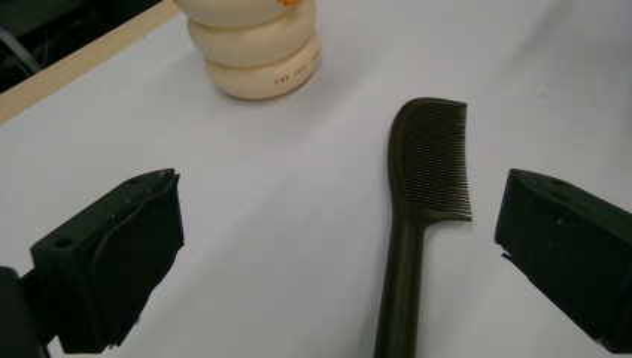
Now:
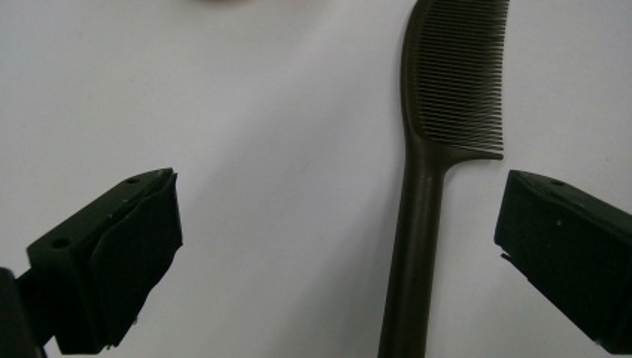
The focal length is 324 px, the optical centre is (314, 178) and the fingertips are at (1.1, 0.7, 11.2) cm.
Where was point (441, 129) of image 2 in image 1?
[423, 196]
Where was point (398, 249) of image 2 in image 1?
[387, 289]
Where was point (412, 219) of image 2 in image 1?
[398, 262]
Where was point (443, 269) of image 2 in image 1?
[427, 315]
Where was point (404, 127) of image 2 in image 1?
[391, 194]
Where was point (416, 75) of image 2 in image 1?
[400, 157]
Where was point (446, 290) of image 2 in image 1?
[431, 335]
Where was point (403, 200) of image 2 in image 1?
[390, 249]
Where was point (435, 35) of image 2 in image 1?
[414, 131]
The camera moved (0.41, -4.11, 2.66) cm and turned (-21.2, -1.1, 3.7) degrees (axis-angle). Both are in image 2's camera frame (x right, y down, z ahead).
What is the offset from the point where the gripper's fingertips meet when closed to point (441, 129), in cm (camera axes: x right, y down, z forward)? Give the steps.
Same point in image 1: (423, 196)
Lens distortion: small
Without the rotation = (423, 196) rotated by (21.2, 1.1, -3.7) degrees = (433, 64)
Parallax in y = 64 − 129 = -65 px
Pixels from centre = 64 − 178 = -114 px
Depth = (focal length × move down − pixels from centre × move ahead) ÷ parallax = (324 × (-4.11) − (-114) × 2.66) ÷ (-65) = (-1331.64 − (-303.24)) ÷ (-65) = -1028.4 ÷ (-65) = 15.8 cm
Right of the camera = (x − centre x) × depth ÷ focal length = (441 − 314) × 15.8 ÷ 324 = 6.2 cm
Down from the camera = (y − centre y) × depth ÷ focal length = (129 − 178) × 15.8 ÷ 324 = -2.4 cm
Offset = (right, down, depth) − fingertips = (6.2, -2.4, 15.8) − (1.1, 0.7, 11.2) = (5.1, -3.1, 4.6) cm
Between the fingers? no
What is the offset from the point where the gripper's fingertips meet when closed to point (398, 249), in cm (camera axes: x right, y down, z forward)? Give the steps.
Same point in image 1: (387, 289)
Lens distortion: small
Without the rotation = (387, 289) rotated by (21.2, 1.1, -3.7) degrees = (393, 160)
Parallax in y = 160 − 249 = -89 px
Pixels from centre = 160 − 178 = -18 px
Depth = (focal length × move down − pixels from centre × move ahead) ÷ parallax = (324 × (-4.11) − (-18) × 2.66) ÷ (-89) = (-1331.64 − (-47.88)) ÷ (-89) = -1283.76 ÷ (-89) = 14.4 cm
Right of the camera = (x − centre x) × depth ÷ focal length = (398 − 314) × 14.4 ÷ 324 = 3.7 cm
Down from the camera = (y − centre y) × depth ÷ focal length = (249 − 178) × 14.4 ÷ 324 = 3.2 cm
Offset = (right, down, depth) − fingertips = (3.7, 3.2, 14.4) − (1.1, 0.7, 11.2) = (2.6, 2.5, 3.2) cm
Between the fingers? no
